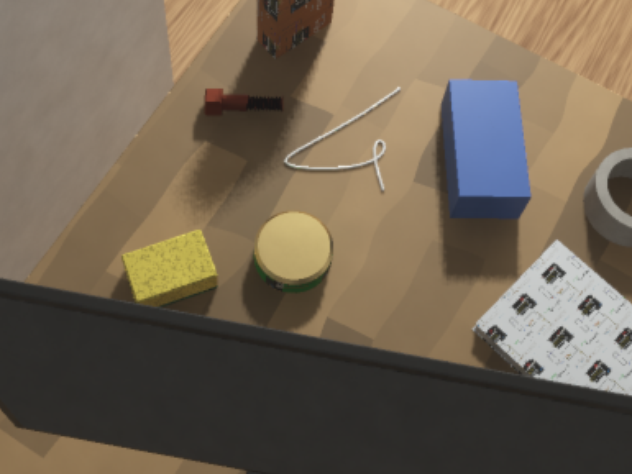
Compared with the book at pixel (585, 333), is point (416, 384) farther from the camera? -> No.
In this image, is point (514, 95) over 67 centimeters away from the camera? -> Yes.
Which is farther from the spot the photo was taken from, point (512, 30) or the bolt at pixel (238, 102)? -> Point (512, 30).
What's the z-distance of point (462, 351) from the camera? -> Roughly 109.8 centimeters.
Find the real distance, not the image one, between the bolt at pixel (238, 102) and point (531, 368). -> Roughly 43.7 centimeters.
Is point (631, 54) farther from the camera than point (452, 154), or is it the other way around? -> Point (631, 54).
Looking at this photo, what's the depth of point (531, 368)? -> Roughly 107.6 centimeters.
